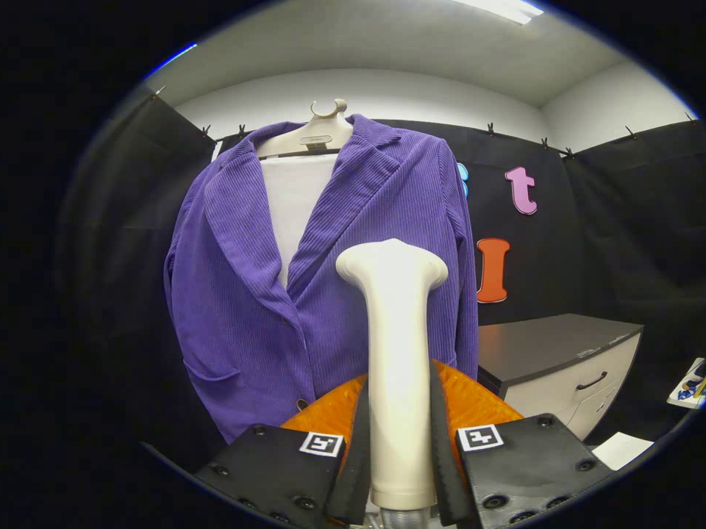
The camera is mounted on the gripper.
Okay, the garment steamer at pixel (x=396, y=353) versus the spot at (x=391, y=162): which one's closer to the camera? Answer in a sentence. For the garment steamer at pixel (x=396, y=353) versus the spot at (x=391, y=162), closer to the camera is the garment steamer at pixel (x=396, y=353).
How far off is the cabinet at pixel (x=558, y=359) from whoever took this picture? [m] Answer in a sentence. In this image, the depth of the cabinet at pixel (x=558, y=359) is roughly 0.279 m.
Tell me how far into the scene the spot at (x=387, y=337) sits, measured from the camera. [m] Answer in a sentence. In this image, the depth of the spot at (x=387, y=337) is roughly 0.126 m.
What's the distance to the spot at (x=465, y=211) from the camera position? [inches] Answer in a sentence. In camera coordinates, the spot at (x=465, y=211) has a depth of 12.4 in.
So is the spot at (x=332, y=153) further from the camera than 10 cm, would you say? Yes.
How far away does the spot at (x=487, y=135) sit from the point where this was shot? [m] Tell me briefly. The spot at (x=487, y=135) is at a depth of 0.978 m.
